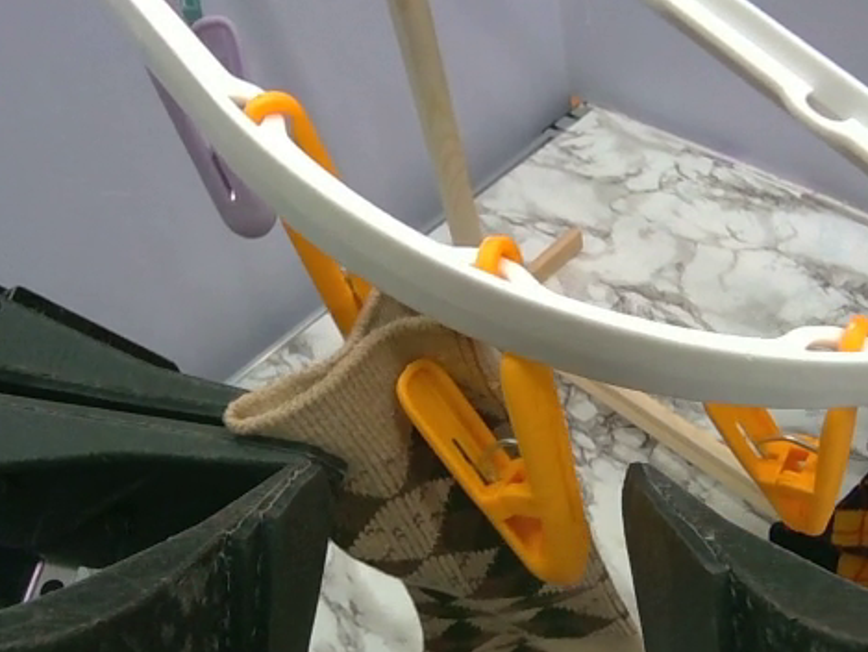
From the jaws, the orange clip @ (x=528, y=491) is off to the right as seen in the photo.
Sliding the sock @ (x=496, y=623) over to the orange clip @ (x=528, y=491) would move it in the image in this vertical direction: up.
